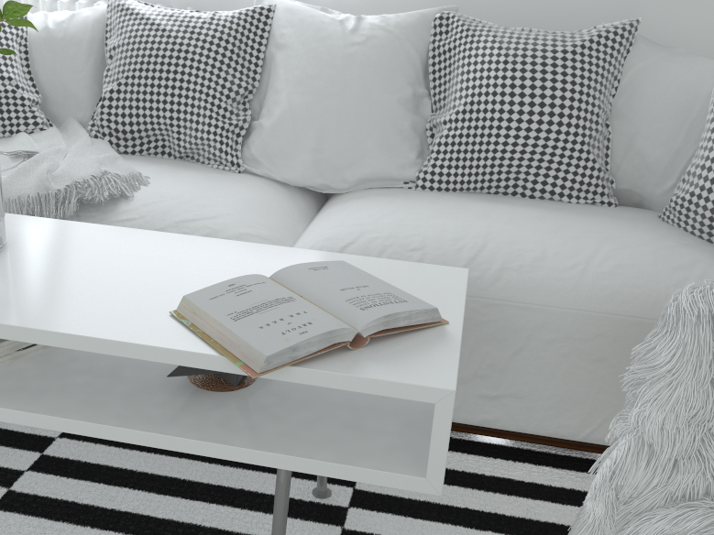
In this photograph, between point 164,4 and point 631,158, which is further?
point 164,4

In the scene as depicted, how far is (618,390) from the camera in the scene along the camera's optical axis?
173 cm

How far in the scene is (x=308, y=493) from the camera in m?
1.63

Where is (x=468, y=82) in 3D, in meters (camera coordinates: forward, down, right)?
(2.12, -0.47, 0.29)

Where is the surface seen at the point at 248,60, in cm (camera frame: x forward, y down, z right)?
(228, -58, -30)

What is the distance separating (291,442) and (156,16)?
1.58 meters

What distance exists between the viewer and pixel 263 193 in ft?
6.80

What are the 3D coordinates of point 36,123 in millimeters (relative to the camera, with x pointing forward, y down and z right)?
(2237, -403, -895)

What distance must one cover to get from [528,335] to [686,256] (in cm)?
39

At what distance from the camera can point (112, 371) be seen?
128cm

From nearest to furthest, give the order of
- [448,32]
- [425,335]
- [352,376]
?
1. [352,376]
2. [425,335]
3. [448,32]

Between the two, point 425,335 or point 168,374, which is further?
point 168,374

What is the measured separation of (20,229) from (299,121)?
34.9 inches

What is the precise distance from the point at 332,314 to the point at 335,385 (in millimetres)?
130

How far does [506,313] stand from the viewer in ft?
5.63

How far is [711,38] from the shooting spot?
2469 mm

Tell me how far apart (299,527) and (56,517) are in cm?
46

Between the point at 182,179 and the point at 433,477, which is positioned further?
the point at 182,179

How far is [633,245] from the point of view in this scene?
1.81 metres

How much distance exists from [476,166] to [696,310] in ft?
3.79

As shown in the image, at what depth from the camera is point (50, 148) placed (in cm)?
202

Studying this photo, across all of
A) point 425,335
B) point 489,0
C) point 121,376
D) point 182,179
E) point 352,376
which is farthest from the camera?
point 489,0

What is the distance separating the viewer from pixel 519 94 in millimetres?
2057
